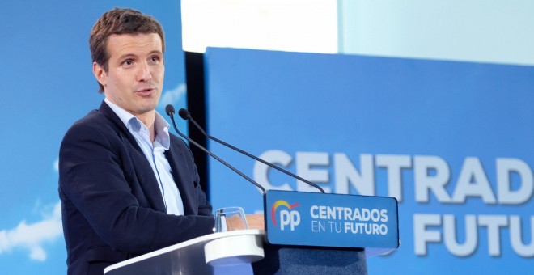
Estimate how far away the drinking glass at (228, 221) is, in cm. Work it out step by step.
Edge pixels: (214, 227), (248, 227)
Real size across the view ≈ 8.2 cm
Apparent size = 248 − 214 = 34 px
Focal length ≈ 1830 px
Depth = focal length × real size ÷ apparent size = 1830 × 8.2 ÷ 34 = 441.4 cm
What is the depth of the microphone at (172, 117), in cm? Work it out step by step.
Edge pixels: (165, 106), (262, 193)
Real size across the view ≈ 37.6 cm
Apparent size = √((262 − 165)² + (193 − 106)²) = 130 px
Depth = focal length × real size ÷ apparent size = 1830 × 37.6 ÷ 130 = 529.3 cm
